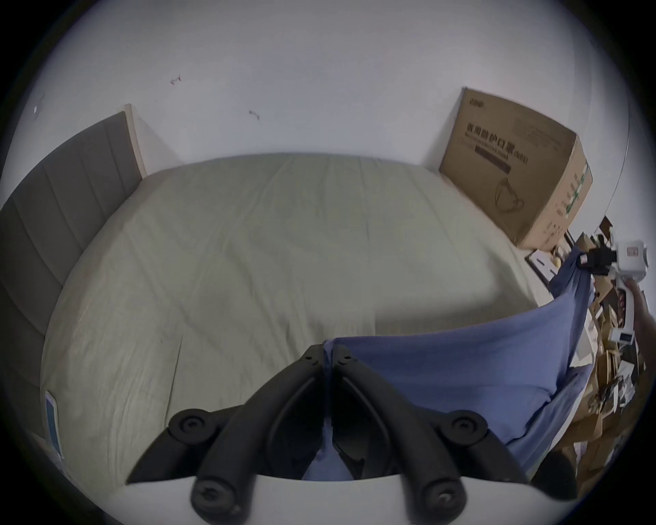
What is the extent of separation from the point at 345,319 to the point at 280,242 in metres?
0.182

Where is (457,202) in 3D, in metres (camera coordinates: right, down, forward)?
(0.481, -0.226, 0.597)

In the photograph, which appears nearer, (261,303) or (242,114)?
(261,303)

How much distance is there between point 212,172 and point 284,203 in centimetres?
37.0

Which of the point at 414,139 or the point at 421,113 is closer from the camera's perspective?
the point at 421,113

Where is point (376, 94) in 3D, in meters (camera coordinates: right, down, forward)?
(0.197, -0.689, 0.578)

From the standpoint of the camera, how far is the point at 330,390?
8.6cm

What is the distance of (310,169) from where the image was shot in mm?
594

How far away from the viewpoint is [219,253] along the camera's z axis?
315mm

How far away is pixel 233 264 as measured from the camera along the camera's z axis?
30.4 centimetres

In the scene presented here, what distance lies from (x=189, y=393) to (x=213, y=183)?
1.817 ft

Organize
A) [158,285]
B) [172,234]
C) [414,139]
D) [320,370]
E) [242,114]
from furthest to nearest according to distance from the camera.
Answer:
[414,139] > [242,114] > [172,234] > [158,285] > [320,370]

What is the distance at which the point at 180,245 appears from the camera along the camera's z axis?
318mm

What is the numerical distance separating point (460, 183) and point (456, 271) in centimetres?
65.7

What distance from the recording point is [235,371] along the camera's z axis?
0.643 feet

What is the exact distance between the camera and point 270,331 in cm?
23.8

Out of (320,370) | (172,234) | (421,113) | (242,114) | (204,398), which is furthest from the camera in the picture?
(421,113)

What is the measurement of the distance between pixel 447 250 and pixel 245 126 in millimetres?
829

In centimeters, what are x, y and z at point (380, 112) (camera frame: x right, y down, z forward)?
(21.8, -63.9, 64.0)

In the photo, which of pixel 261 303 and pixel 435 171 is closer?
pixel 261 303

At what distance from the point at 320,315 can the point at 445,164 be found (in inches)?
40.25

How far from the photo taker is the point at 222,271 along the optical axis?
0.291 m

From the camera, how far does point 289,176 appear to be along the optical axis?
54.1 cm
